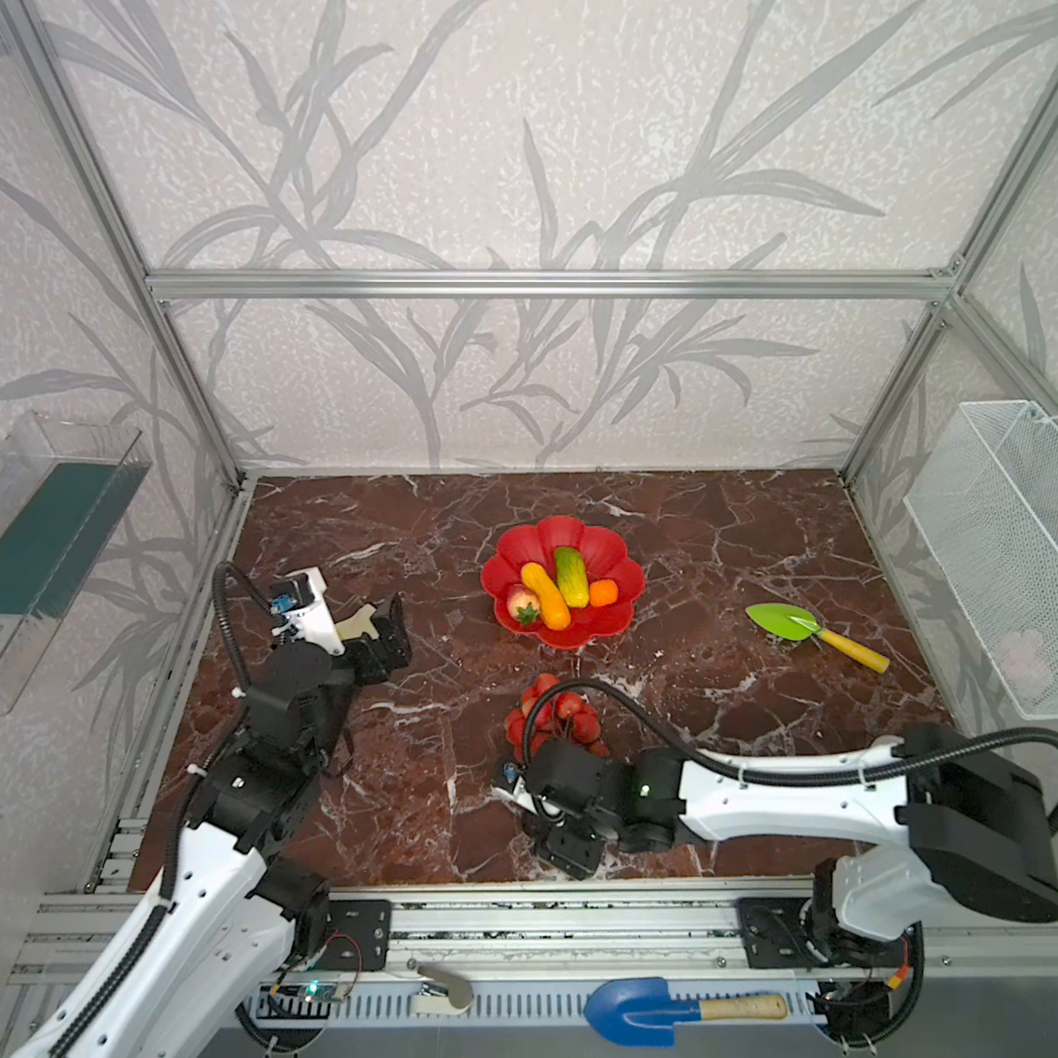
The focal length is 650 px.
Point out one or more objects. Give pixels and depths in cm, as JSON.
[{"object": "green-yellow fake cucumber", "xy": [570, 568], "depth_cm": 104.4}, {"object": "small grey bracket", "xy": [440, 991], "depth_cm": 71.4}]
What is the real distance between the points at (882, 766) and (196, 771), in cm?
55.0
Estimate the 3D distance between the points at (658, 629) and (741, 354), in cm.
48.3
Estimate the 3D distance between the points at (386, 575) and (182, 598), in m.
0.355
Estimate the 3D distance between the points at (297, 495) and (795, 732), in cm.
92.3
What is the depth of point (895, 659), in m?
0.995
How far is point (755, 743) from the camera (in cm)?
91.3
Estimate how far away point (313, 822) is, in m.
0.841
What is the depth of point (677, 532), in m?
1.151
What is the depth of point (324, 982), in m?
0.731
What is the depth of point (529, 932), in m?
0.770
